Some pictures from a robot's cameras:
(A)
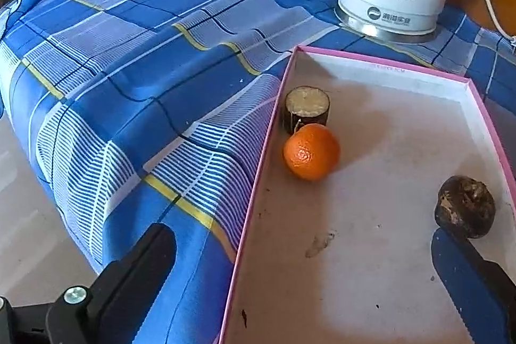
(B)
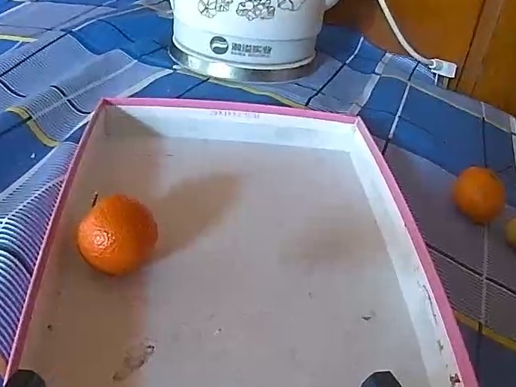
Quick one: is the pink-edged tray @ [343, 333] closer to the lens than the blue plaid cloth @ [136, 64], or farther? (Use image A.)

closer

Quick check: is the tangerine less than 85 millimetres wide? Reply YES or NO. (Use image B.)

YES

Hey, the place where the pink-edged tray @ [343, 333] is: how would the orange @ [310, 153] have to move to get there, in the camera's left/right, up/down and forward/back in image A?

18 millimetres right, 98 millimetres down, 53 millimetres back

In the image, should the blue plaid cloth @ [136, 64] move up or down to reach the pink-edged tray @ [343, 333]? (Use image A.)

down

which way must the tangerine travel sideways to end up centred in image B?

right

